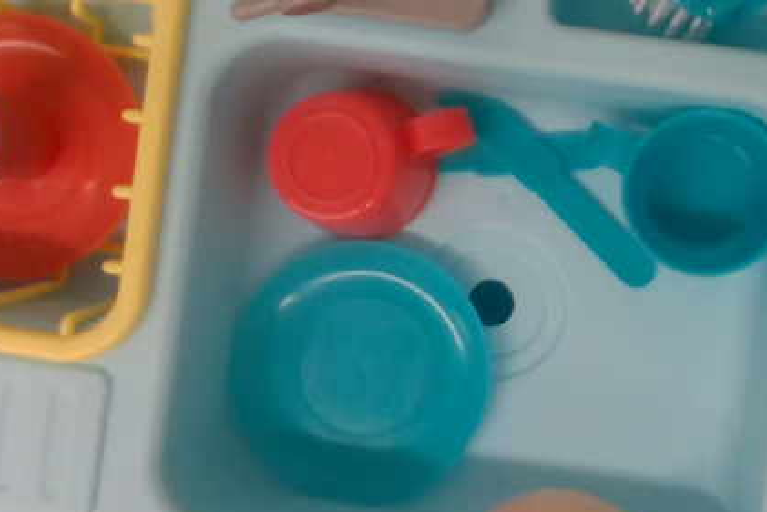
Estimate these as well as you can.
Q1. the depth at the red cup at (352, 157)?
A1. 38.4 centimetres

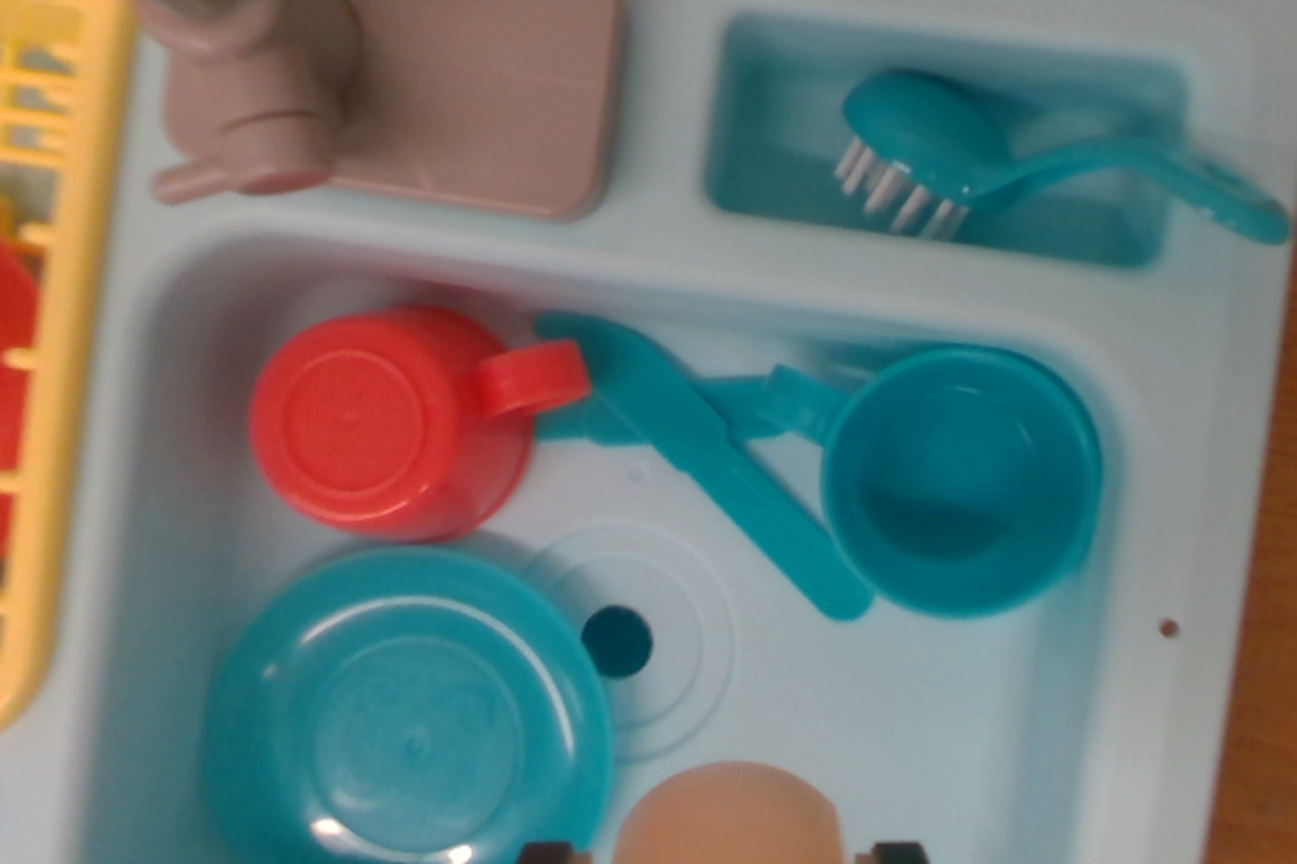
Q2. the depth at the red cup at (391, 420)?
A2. 29.4 centimetres

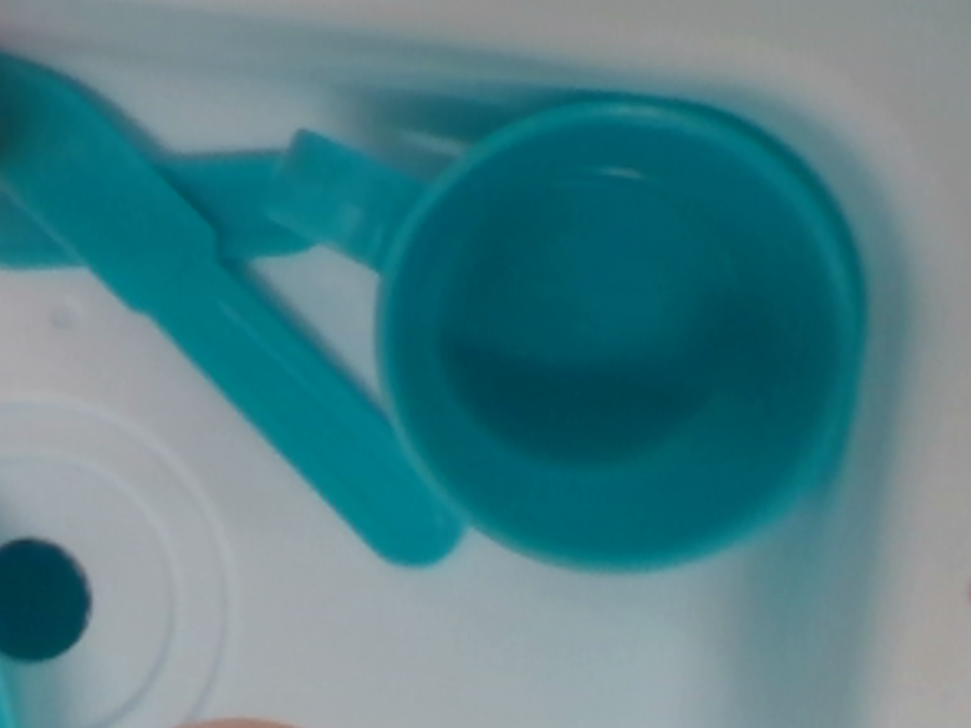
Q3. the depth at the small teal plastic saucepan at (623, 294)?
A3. 28.4 centimetres

